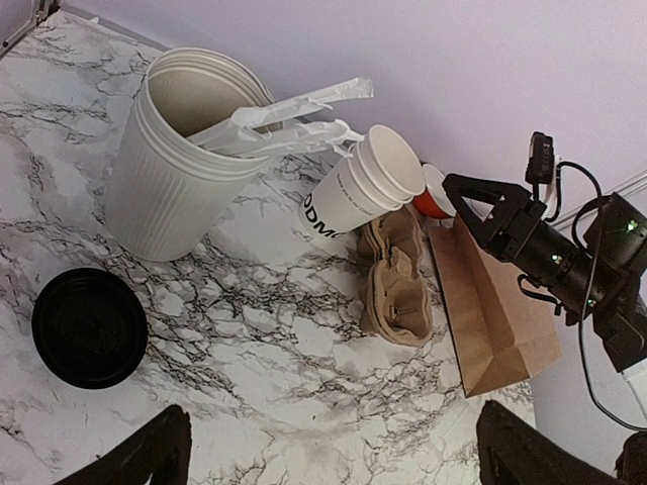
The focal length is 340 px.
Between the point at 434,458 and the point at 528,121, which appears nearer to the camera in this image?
the point at 434,458

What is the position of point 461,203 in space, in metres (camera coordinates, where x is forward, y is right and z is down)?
(0.324, 0.132, -0.046)

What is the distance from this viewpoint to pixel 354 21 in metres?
0.408

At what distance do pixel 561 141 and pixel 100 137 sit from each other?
2.586ft

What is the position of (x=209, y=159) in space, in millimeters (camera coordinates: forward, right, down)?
(181, -68, -51)

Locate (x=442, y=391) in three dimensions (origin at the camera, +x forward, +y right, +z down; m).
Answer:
(0.465, 0.169, 0.214)

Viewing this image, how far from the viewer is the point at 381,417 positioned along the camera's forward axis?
1.223 feet

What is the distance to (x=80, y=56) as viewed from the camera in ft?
0.967

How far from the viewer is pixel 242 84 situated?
24.3 cm

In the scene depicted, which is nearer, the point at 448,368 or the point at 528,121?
the point at 448,368

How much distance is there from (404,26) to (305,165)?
0.833ft

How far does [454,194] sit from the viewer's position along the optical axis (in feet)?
1.082

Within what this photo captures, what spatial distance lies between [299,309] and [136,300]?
179 mm

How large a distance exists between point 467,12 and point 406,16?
9.1 centimetres

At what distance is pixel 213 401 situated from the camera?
263 mm

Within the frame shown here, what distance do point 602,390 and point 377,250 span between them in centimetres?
70.0

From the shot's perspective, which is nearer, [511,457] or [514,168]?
[511,457]

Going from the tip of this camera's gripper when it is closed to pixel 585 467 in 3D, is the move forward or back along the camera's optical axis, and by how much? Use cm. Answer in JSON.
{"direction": "back", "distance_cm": 4.3}

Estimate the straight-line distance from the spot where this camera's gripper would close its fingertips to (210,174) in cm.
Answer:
15.7

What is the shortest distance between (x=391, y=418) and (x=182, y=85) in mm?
416

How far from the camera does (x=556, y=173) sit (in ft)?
0.943

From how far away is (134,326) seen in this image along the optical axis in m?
0.227

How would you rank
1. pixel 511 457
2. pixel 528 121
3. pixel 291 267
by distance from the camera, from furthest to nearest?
pixel 528 121 → pixel 291 267 → pixel 511 457

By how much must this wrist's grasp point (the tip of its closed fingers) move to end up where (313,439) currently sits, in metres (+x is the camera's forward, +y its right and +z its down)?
(0.214, -0.017, 0.137)

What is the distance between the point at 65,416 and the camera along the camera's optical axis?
179mm

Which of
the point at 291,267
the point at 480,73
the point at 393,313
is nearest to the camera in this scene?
the point at 291,267

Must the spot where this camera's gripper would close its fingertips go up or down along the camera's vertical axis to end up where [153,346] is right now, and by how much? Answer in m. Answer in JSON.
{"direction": "down", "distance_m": 0.028}
